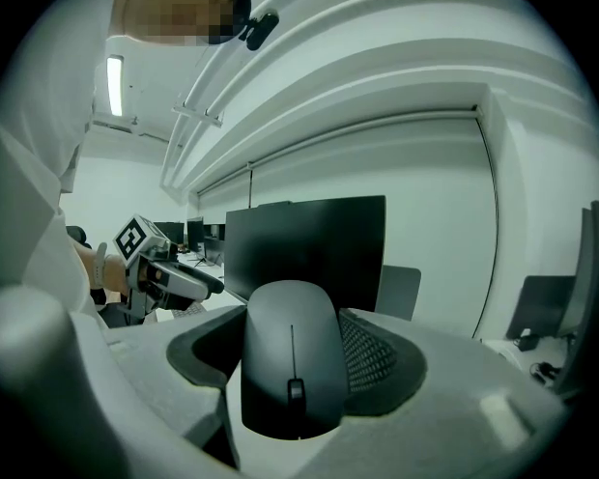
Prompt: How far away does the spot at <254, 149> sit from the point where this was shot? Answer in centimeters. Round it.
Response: The depth is 107cm.

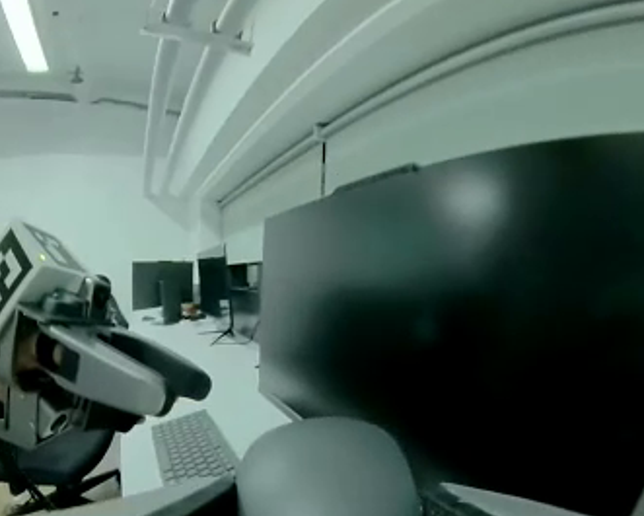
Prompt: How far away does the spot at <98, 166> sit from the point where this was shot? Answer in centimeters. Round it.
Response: The depth is 287cm.

